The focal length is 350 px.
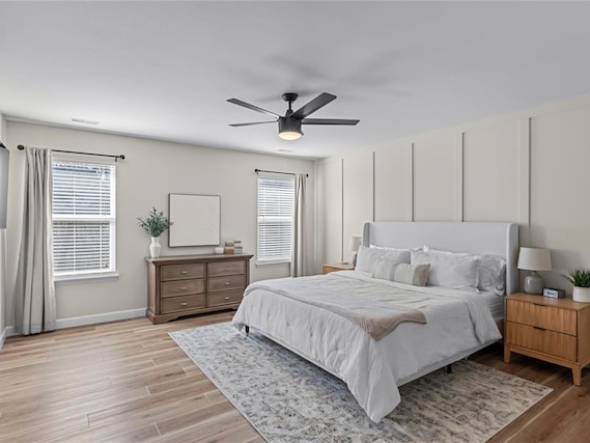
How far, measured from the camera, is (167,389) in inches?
117

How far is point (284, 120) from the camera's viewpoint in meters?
3.20

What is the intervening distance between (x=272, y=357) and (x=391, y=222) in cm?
272

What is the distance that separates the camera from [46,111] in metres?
3.98

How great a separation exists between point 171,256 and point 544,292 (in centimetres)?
482

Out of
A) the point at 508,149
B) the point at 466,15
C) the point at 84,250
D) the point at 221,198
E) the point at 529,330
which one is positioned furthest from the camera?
the point at 221,198

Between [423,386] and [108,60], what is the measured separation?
367 cm

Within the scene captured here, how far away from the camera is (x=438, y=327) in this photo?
292 centimetres

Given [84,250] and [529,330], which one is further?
[84,250]

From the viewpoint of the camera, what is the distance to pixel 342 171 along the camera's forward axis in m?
6.27

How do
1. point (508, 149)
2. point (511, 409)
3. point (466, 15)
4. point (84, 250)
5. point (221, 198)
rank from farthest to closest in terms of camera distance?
point (221, 198)
point (84, 250)
point (508, 149)
point (511, 409)
point (466, 15)

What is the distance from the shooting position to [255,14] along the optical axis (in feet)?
6.77

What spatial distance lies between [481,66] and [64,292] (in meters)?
5.37

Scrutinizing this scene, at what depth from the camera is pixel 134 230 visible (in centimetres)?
514

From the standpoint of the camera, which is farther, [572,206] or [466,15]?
[572,206]

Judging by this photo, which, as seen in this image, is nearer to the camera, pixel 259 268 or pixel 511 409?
pixel 511 409

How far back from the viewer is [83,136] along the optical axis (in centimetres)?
479

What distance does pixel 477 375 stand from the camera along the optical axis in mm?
3189

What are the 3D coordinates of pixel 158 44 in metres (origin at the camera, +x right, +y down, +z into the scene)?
(-0.95, -1.23, 2.43)

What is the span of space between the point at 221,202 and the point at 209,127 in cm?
163

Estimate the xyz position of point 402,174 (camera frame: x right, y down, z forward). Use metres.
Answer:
(1.61, -0.69, 5.15)

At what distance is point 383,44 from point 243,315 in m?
3.17

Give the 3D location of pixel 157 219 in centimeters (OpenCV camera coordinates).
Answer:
(-204, -3, 518)
